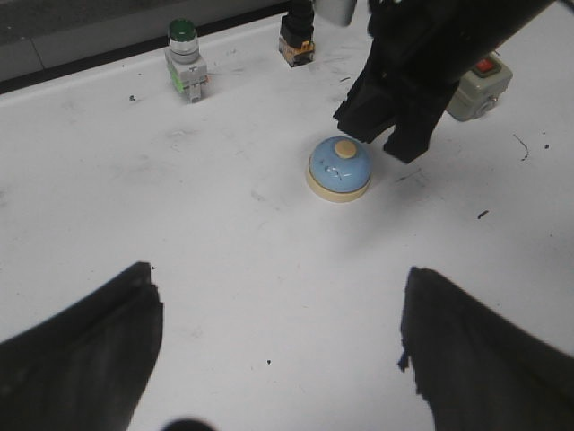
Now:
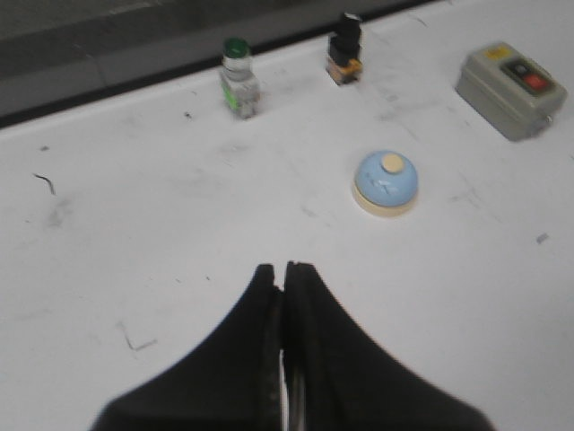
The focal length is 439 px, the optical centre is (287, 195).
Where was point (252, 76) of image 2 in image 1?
[199, 58]
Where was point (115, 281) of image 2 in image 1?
[56, 275]
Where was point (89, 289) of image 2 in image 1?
[29, 284]
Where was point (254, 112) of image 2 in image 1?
[202, 95]
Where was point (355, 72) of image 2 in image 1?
[308, 53]
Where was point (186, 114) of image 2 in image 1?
[131, 97]
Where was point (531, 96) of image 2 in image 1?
[478, 78]
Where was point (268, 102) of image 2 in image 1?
[218, 84]
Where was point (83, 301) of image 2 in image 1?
[23, 297]
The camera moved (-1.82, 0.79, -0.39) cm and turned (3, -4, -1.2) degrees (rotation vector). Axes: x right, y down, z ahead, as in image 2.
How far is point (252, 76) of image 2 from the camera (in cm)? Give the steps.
Match in image 1: (199, 58)
Lens distortion: small
With the camera's turn undone = (199, 58) rotated by (-3, 4, 1.2) degrees = (234, 83)
Parallax in x = 234 - 252 = -18 px
Pixels from centre = 234 - 287 = -53 px
Depth = (focal length · move right - pixels from centre · move ahead) / parallax = (439 · (-1.82) - (-53) · (-0.39)) / (-18) = (-798.98 - 20.67) / (-18) = -819.65 / (-18) = 45.5 cm
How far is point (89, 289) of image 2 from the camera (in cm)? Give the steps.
Match in image 1: (29, 284)
Lens distortion: small
With the camera's turn undone = (29, 284) rotated by (-3, 4, 1.2) degrees = (64, 299)
Parallax in x = 64 - 89 = -25 px
Pixels from centre = 64 - 287 = -223 px
Depth = (focal length · move right - pixels from centre · move ahead) / parallax = (439 · (-1.82) - (-223) · (-0.39)) / (-25) = (-798.98 - 86.97) / (-25) = -885.95 / (-25) = 35.4 cm
